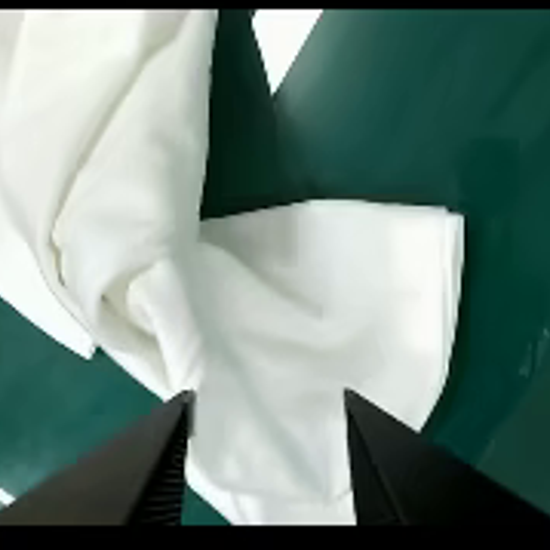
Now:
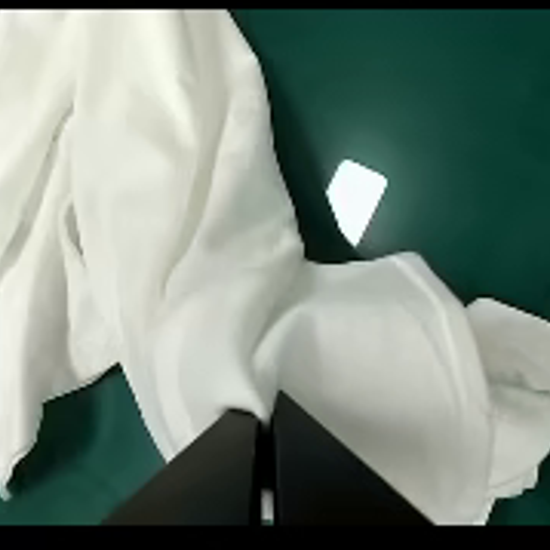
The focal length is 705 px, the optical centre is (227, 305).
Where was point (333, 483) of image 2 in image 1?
on the gripper
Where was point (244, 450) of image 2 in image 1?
on the gripper
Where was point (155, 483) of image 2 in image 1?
on the gripper
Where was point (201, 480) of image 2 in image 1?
on the gripper
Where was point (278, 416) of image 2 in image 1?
on the gripper
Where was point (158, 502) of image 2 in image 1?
on the gripper
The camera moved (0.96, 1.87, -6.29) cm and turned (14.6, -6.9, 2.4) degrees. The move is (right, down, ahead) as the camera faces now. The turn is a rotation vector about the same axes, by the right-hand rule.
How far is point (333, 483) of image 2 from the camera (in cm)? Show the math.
Same point in image 1: it moves with the camera, so can't triangulate
Depth by eye ≈ 11.6 cm
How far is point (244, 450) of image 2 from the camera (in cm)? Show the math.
Same point in image 1: it moves with the camera, so can't triangulate
Depth by eye ≈ 13.2 cm
